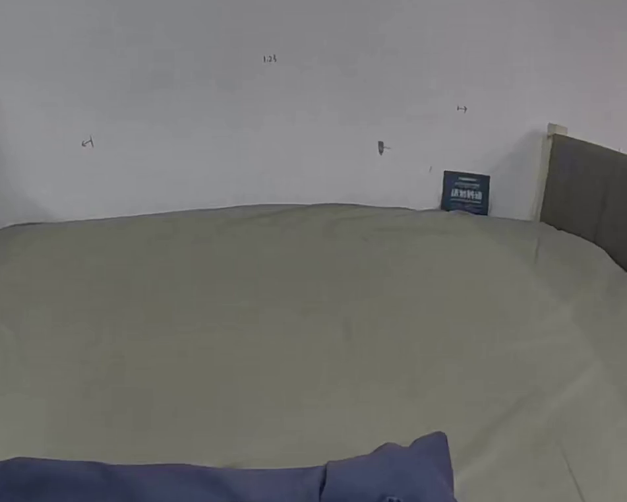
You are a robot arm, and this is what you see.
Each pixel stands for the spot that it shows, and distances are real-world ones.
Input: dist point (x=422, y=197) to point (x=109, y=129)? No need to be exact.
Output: The actual distance between point (x=422, y=197) and point (x=109, y=129) is close to 43 inches.
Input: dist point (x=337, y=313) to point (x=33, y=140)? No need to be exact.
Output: The actual distance between point (x=337, y=313) and point (x=33, y=140) is close to 51 inches.
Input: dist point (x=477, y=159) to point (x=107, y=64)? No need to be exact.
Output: The actual distance between point (x=477, y=159) and point (x=107, y=64) is close to 50 inches.
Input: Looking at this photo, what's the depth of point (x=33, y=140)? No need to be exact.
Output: The camera sees point (x=33, y=140) at a depth of 44 inches.
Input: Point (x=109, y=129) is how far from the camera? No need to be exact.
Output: In this image, the depth of point (x=109, y=129) is roughly 45 inches.
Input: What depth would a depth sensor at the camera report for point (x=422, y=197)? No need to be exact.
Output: Point (x=422, y=197) sits 51 inches from the camera.
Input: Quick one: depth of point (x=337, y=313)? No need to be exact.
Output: Relative to the camera, point (x=337, y=313) sits at a depth of 22 inches.
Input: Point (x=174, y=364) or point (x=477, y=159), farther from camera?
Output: From the camera's viewpoint, the farther of point (x=174, y=364) and point (x=477, y=159) is point (x=477, y=159).
